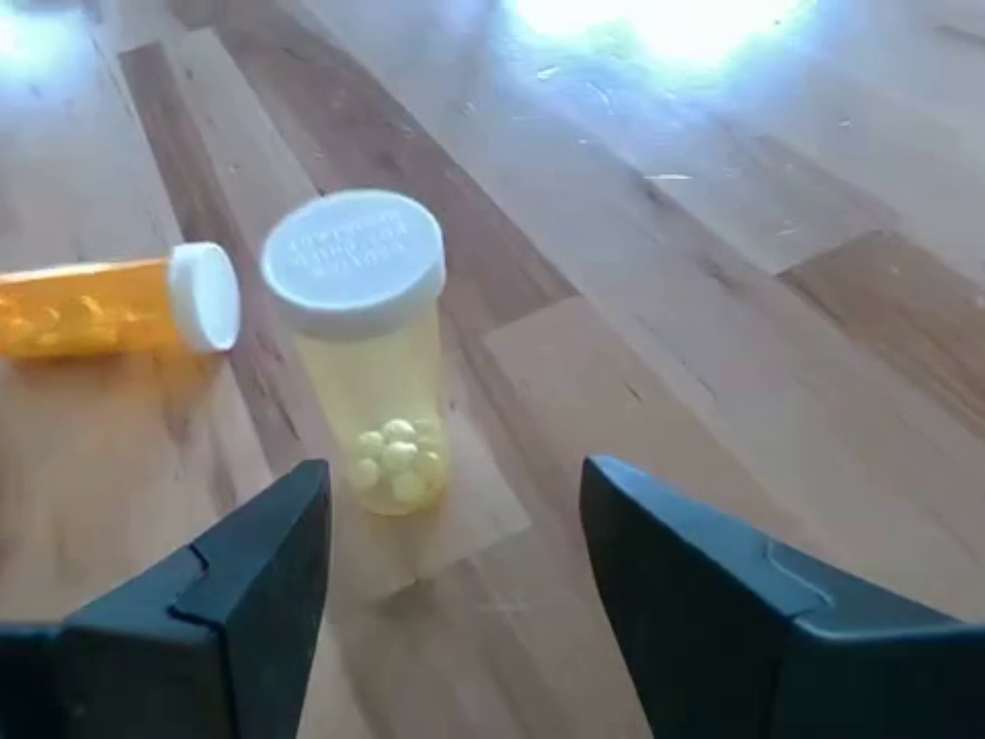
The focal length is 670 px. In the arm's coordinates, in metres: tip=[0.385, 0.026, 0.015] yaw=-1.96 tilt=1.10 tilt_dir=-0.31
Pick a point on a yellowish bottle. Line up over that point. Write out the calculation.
Yellowish bottle: pixel (358, 352)
Going straight down, the gripper lands at: (475, 552)
Offset right in the picture ≈ -0.013 m
Offset up in the picture ≈ 0.005 m
Picture right, in the arm's axes = (cos(yaw), sin(yaw)) = (cos(-1.96), sin(-1.96)) = (-0.379, -0.925)
Picture up, in the arm's axes = (-sin(yaw), cos(yaw)) = (0.925, -0.379)
Move = offset right × picture right + offset up × picture up = -0.013 × (-0.379, -0.925) + 0.005 × (0.925, -0.379) = (0.010, 0.010) m
New position = tip + move = (0.385, 0.026) + (0.010, 0.010) = (0.395, 0.036) m
Length of the move = √(0.010² + 0.010²) = 0.014 m
Lined up before the move (within 0.02 m)? 0.014 < 0.02, so yes
